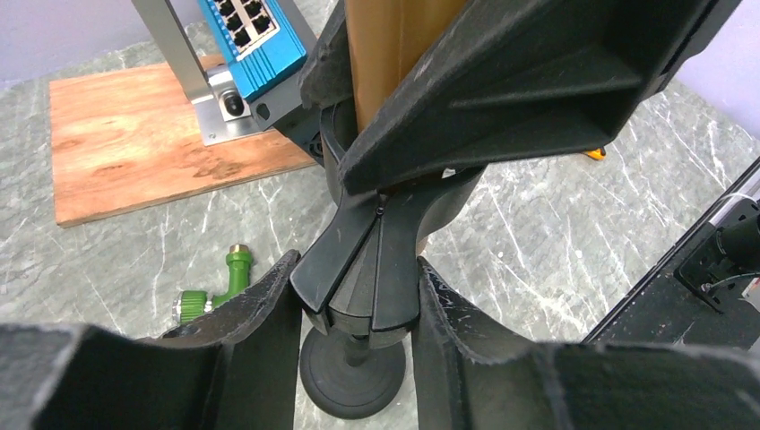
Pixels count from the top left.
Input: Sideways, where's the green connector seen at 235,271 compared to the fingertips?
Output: left: 15.0 cm
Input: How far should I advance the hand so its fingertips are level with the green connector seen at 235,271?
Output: approximately 13.5 cm
